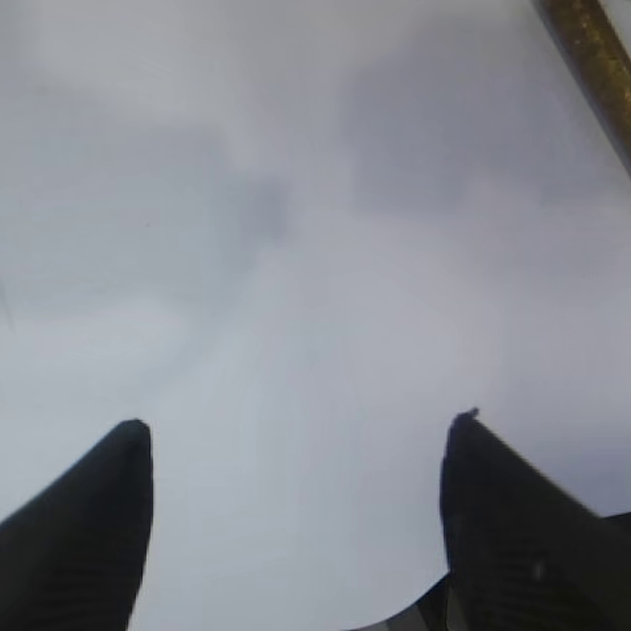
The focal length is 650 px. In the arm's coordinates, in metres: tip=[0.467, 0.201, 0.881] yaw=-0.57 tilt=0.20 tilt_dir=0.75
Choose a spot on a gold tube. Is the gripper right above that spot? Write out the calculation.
Gold tube: pixel (584, 33)
Spot straight below the gripper: (278, 331)
Error right in the image ≈ 0.095 m
Error up in the image ≈ 0.099 m
Image right, in the arm's axes = (cos(yaw), sin(yaw)) = (cos(-0.57), sin(-0.57)) = (0.842, -0.540)
Image up, in the arm's axes = (-sin(yaw), cos(yaw)) = (0.540, 0.842)
Move = error right * image right + error up * image up = 0.095 * (0.842, -0.540) + 0.099 * (0.540, 0.842) = (0.133, 0.032) m
Target = tip + move = (0.467, 0.201) + (0.133, 0.032) = (0.600, 0.233) m
Distance to move = sqrt(0.133^2 + 0.032^2) = 0.137 m
Lined up (within 0.02 m)? 0.137 >= 0.02, so no
